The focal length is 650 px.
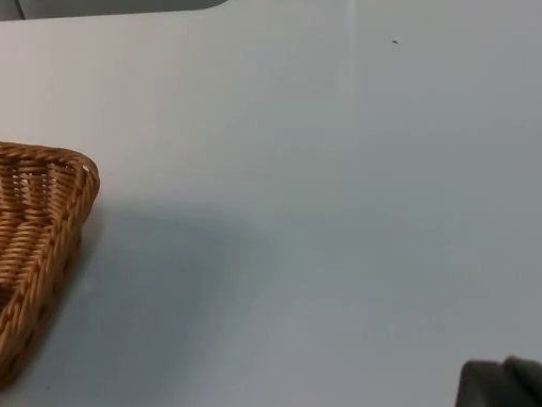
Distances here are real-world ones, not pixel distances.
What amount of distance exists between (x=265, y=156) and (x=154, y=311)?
179mm

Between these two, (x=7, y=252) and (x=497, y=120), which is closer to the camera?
(x=7, y=252)

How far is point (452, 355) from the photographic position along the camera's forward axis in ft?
1.40

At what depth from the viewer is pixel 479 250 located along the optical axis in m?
0.49

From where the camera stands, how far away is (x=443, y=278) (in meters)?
0.47

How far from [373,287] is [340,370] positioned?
0.07 m

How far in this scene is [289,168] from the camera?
559 mm

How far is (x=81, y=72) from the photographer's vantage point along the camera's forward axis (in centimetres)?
66.9

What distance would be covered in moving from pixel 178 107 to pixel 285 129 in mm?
109

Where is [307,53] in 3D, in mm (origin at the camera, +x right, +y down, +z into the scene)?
(37, -153, 672)

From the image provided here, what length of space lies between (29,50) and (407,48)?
0.40m

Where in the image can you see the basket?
(78,185)

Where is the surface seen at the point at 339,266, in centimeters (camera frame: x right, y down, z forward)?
(5.1, 4.7, 48.3)

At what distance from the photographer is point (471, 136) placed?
57.3cm

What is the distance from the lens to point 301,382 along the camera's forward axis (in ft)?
1.38

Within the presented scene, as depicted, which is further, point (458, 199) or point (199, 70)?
point (199, 70)

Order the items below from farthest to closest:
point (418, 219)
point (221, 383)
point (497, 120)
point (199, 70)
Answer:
point (199, 70) → point (497, 120) → point (418, 219) → point (221, 383)

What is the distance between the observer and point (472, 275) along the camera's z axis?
1.547 feet
